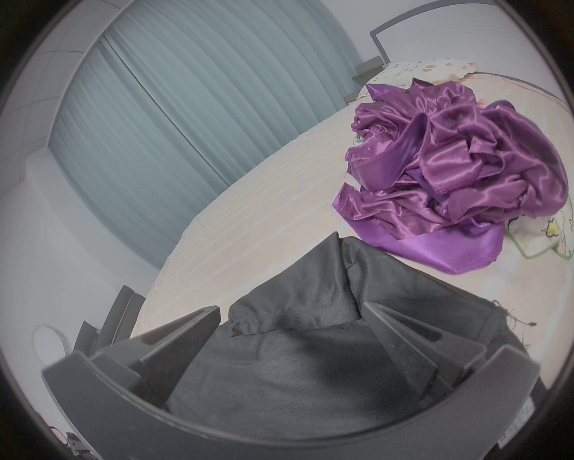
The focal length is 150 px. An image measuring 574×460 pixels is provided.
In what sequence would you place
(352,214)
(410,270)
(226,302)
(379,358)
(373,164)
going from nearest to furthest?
(379,358) < (410,270) < (373,164) < (352,214) < (226,302)

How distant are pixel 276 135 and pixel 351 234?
1310 millimetres

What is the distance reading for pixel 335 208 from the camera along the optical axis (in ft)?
0.695

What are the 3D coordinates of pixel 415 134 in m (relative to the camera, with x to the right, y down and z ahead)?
(0.101, -0.075, 0.087)

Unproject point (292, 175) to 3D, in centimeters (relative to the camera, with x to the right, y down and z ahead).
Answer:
(1.7, -16.1, 44.0)

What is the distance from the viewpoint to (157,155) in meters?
1.079

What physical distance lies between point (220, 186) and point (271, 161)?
30.11 inches

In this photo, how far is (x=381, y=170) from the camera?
0.128 metres

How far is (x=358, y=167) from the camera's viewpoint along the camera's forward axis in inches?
6.14

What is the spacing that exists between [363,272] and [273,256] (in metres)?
0.138

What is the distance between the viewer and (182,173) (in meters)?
1.224

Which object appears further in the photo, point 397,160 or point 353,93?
point 353,93

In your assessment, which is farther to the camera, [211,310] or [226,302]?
[226,302]

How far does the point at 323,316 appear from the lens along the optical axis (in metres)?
0.121

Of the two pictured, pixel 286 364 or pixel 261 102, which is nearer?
pixel 286 364

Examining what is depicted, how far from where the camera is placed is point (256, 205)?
42.8cm

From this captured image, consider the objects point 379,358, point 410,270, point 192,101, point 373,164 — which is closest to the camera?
point 379,358

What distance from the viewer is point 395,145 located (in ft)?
0.337

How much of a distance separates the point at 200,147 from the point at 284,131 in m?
0.738

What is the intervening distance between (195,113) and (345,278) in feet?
5.039

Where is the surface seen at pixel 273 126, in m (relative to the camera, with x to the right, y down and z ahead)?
(-0.107, -0.867, 1.152)

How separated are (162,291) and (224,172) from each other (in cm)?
111.9

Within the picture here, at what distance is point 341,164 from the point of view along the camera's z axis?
312 mm
